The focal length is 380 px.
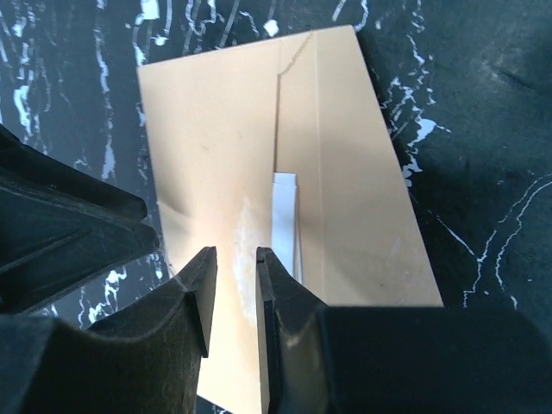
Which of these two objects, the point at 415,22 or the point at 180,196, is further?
the point at 180,196

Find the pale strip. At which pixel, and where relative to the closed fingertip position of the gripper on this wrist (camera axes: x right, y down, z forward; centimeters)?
(285, 216), offset (2.1, -1.5, 2.8)

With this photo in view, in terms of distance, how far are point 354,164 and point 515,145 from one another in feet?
0.175

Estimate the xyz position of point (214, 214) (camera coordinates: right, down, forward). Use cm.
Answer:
(-3.4, 0.4, 20.3)

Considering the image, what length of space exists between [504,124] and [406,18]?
0.157ft

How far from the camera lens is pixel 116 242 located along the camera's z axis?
17.7 centimetres

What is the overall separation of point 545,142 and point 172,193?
0.176 metres

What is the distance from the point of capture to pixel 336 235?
0.539 feet

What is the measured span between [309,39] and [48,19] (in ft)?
0.685

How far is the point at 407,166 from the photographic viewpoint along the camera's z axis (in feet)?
0.469

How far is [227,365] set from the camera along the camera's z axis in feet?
0.763

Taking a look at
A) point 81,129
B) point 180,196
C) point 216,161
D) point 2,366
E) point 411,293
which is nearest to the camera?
point 2,366

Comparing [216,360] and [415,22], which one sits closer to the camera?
[415,22]

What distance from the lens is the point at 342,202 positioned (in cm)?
15.9

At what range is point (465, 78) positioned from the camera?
0.412 feet

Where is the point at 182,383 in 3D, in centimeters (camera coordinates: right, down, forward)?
(-2.1, 4.0, 8.3)

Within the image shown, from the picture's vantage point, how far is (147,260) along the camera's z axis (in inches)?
10.15

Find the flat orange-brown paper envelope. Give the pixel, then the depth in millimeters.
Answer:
(215, 129), 187 millimeters

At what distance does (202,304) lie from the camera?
0.373 ft
